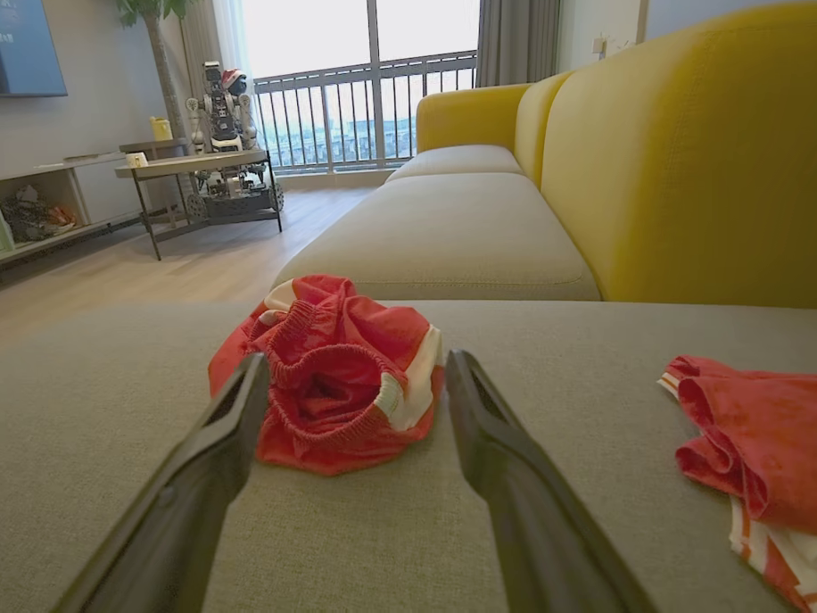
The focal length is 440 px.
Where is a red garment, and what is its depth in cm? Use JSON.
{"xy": [351, 348], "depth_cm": 28.1}
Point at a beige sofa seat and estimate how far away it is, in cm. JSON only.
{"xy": [450, 236], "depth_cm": 84.4}
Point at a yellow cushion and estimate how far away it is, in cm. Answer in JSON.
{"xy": [731, 183], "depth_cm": 51.9}
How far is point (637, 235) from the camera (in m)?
0.605
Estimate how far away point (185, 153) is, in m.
3.225
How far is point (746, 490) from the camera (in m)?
0.220
